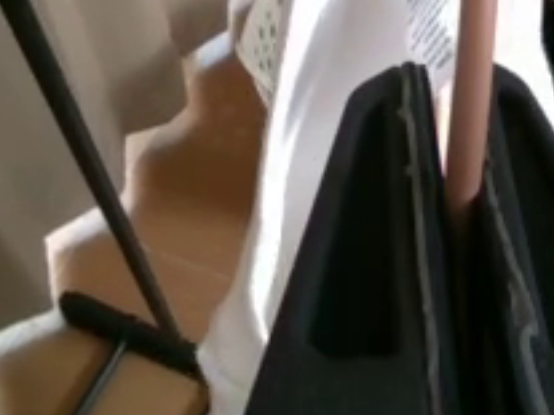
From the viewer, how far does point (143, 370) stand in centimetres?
131.5

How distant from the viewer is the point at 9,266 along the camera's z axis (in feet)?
4.06

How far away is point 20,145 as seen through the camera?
118.8 cm

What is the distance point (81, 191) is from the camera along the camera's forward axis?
1377 millimetres

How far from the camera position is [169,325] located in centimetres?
120.1

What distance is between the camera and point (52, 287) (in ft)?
4.47

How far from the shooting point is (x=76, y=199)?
1.38 meters

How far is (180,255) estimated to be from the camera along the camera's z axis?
56.11 inches
